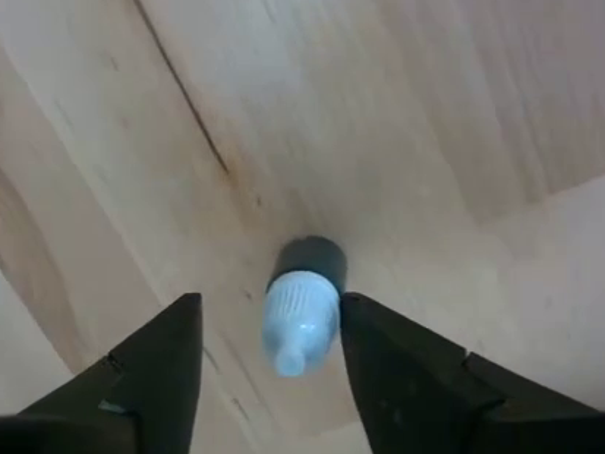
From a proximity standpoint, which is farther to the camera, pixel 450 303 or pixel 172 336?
pixel 450 303

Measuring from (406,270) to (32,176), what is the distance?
0.364 ft

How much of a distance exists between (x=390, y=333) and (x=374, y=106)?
0.061 metres

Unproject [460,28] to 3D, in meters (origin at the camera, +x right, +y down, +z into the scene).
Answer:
(0.036, -0.046, 0.117)

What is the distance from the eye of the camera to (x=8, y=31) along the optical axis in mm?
119

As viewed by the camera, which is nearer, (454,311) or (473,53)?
(473,53)

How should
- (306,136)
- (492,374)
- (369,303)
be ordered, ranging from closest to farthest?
(492,374) < (369,303) < (306,136)

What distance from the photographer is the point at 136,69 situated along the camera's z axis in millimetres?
122

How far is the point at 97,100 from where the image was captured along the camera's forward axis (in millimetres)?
124

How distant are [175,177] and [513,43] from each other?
8.9cm

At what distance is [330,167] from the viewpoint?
0.419ft

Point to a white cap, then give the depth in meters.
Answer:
(299, 302), 0.106 meters

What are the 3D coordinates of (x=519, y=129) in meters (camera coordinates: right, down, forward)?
(0.051, -0.023, 0.123)

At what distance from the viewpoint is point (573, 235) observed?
0.130 m

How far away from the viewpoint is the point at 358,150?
126 millimetres

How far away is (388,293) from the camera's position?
13.8 cm

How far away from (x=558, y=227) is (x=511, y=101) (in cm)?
3.5

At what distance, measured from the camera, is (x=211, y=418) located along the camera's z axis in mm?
155
